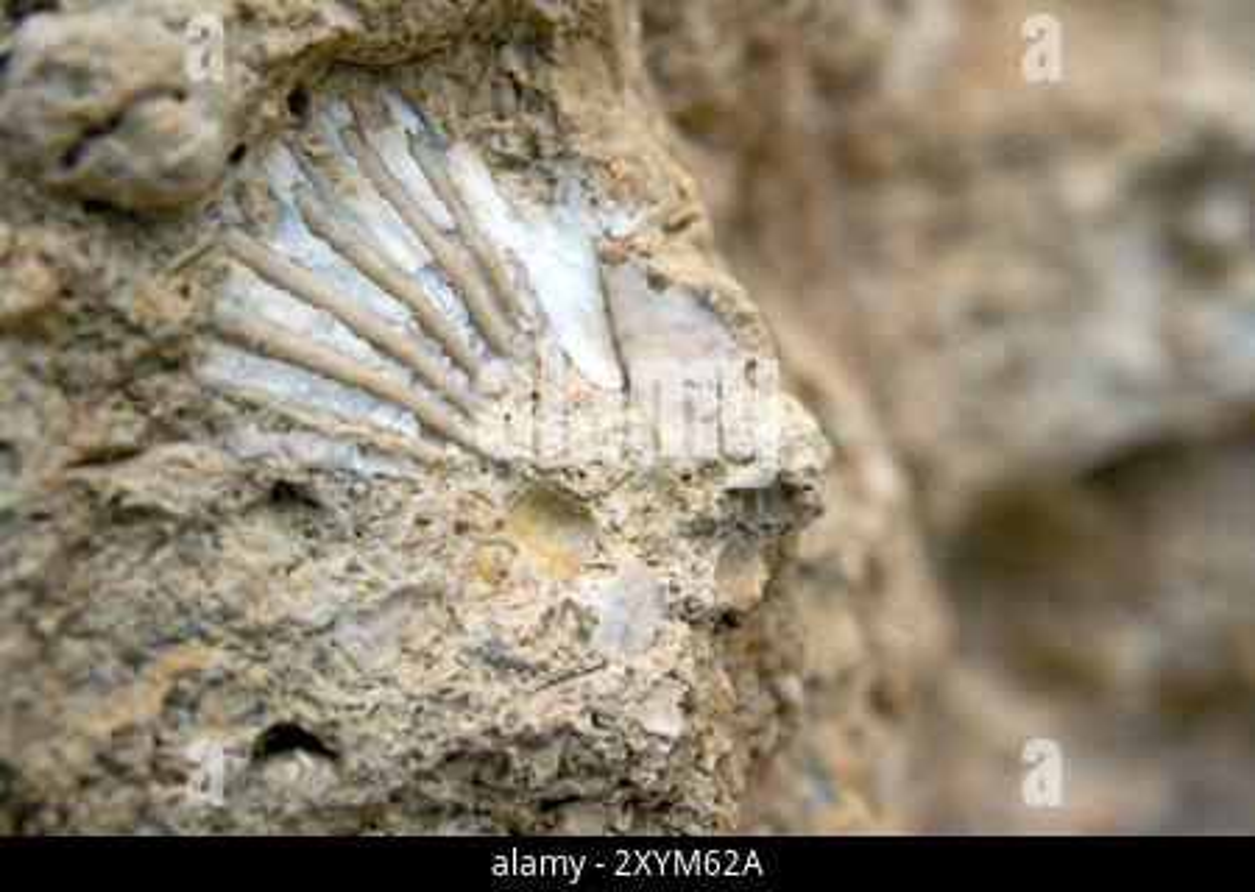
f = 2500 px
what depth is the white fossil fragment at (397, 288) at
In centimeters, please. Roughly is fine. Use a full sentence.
Relative to the camera, the white fossil fragment at (397, 288) sits at a depth of 25 centimeters.
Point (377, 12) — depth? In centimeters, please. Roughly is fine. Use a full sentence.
Measured from the camera, point (377, 12) is 25 centimeters away.
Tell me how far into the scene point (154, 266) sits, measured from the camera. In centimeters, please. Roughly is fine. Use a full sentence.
Point (154, 266) lies at roughly 24 centimeters from the camera.
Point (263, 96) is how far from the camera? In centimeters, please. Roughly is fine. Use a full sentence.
The z-distance from the camera to point (263, 96) is 25 centimeters.
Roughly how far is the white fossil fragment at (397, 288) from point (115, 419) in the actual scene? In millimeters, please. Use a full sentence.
A straight line from the white fossil fragment at (397, 288) to point (115, 419) would be 31 millimeters long.
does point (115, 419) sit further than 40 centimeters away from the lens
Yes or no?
No.
